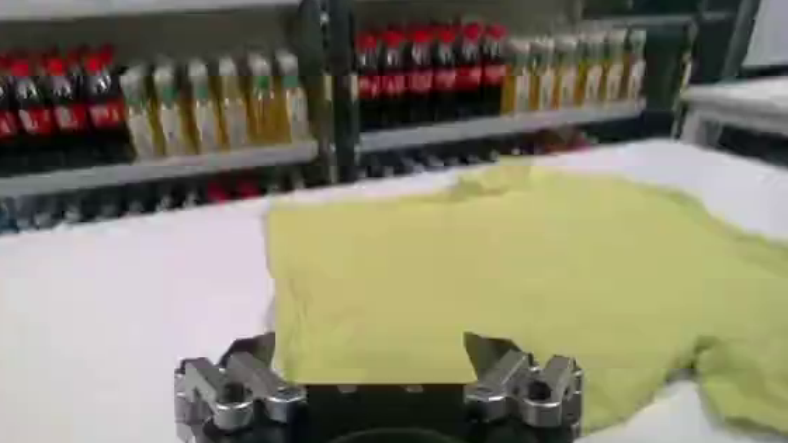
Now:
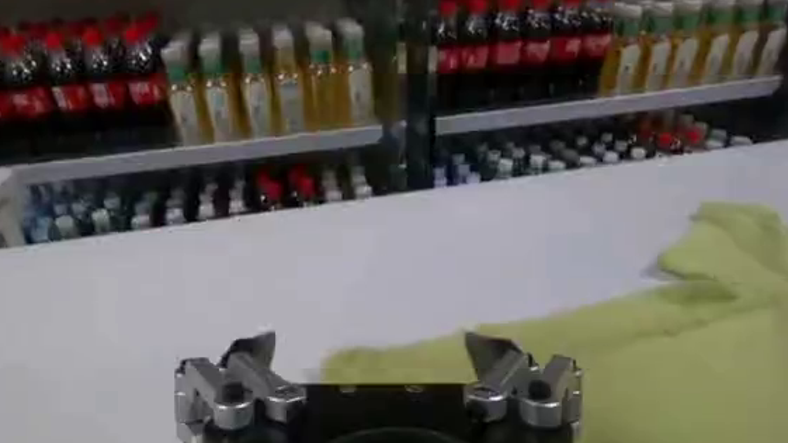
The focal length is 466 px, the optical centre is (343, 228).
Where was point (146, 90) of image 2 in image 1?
[106, 114]
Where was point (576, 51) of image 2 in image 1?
[478, 79]
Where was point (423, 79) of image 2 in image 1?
[347, 104]
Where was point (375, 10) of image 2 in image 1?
[309, 46]
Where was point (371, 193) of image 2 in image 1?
hidden
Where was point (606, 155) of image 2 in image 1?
hidden
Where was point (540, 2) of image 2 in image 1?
[448, 38]
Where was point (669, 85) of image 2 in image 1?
[557, 107]
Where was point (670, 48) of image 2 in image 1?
[555, 77]
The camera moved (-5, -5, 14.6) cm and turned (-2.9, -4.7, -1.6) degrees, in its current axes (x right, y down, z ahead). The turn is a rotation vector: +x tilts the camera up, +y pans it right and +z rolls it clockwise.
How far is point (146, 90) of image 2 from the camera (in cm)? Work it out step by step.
Match in image 1: (106, 114)
Lens distortion: small
Without the rotation = (106, 114) rotated by (2.9, 4.7, 1.6) degrees = (153, 87)
Shift in x = 153 − 146 = 7 px, too small to triangulate
Estimated depth ≈ 91.0 cm
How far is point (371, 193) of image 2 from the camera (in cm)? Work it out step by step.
Match in image 1: hidden, so can't triangulate
Estimated depth ≈ 108.7 cm
